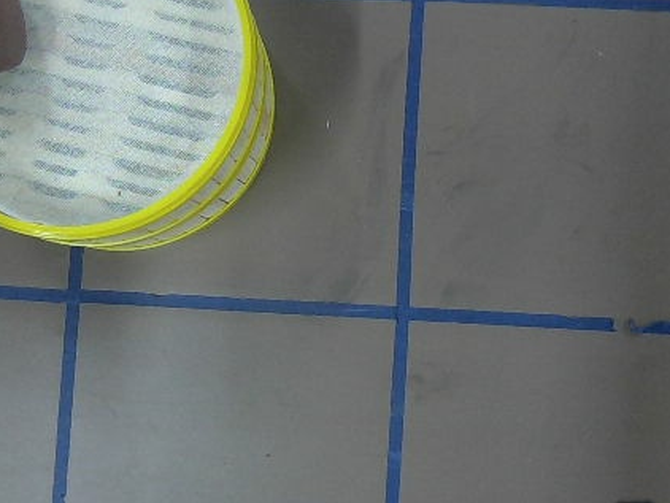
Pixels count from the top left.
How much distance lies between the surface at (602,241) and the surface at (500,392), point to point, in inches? 5.2 in.
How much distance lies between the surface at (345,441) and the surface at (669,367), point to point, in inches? 9.5 in.
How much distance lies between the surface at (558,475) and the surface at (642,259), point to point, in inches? 6.6 in.
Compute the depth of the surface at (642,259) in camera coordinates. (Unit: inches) 21.0 in.
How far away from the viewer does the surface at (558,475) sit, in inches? 20.9 in.
